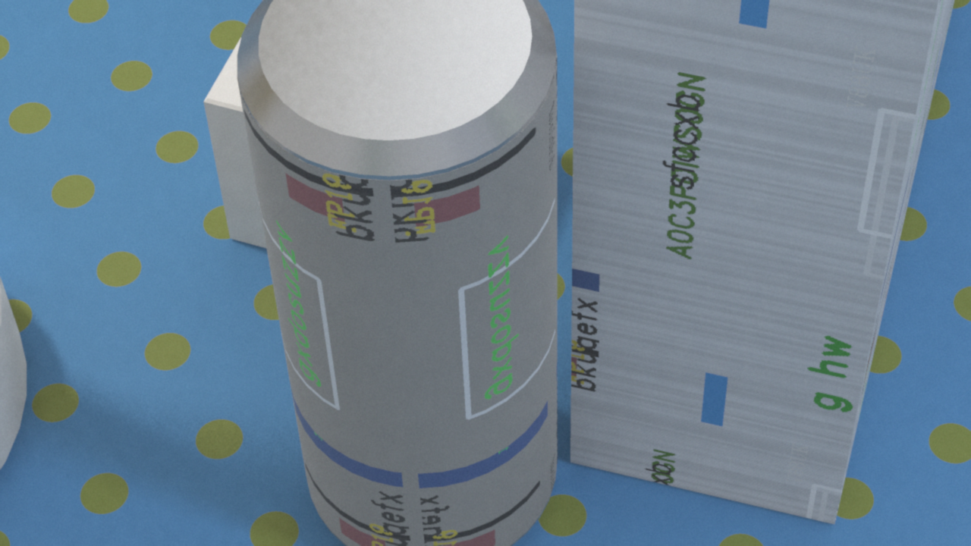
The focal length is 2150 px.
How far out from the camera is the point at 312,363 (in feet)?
1.292

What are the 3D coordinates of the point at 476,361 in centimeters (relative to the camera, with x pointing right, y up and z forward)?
(-0.2, -1.6, 38.4)

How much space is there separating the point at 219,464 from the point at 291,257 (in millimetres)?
104

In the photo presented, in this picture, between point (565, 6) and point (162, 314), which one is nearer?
point (162, 314)

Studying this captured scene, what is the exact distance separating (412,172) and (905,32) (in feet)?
0.262

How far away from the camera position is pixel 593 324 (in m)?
0.417

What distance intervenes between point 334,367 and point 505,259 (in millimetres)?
42

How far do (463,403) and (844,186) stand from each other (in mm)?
81

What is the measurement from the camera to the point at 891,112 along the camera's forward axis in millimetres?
347

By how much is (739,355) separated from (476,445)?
0.053 meters

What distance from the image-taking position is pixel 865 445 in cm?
46.0

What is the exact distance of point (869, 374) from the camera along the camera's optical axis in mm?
471

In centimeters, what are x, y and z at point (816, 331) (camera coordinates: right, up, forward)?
(6.1, -1.1, 39.8)

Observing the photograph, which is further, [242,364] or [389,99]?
[242,364]

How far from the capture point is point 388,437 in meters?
0.400

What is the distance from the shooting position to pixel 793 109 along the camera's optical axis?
0.353m

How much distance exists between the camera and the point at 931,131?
51.4cm

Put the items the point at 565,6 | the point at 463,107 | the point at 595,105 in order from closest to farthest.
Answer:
the point at 463,107 → the point at 595,105 → the point at 565,6

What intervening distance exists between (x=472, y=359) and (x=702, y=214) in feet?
0.159

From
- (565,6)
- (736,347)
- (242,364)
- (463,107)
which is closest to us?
(463,107)

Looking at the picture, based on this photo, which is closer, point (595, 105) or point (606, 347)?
point (595, 105)

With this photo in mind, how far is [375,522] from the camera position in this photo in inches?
16.82

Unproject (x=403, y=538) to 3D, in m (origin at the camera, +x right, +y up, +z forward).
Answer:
(-0.016, -0.053, 0.429)
